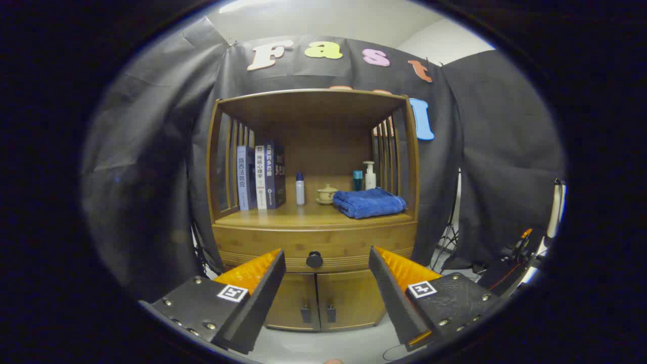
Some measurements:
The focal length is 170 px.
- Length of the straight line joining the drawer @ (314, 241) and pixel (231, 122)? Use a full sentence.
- As the crow flies, the drawer @ (314, 241) to pixel (231, 122) is 50.2 cm.
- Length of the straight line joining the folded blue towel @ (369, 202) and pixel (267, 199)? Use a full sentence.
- As the crow flies, the folded blue towel @ (369, 202) to pixel (267, 199) is 35.8 cm.
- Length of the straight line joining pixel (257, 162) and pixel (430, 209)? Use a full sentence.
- As the crow flies, pixel (257, 162) to pixel (430, 209) is 96.0 cm.
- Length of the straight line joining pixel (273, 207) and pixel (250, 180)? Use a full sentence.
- As the crow flies, pixel (273, 207) to pixel (250, 180) is 14.0 cm.
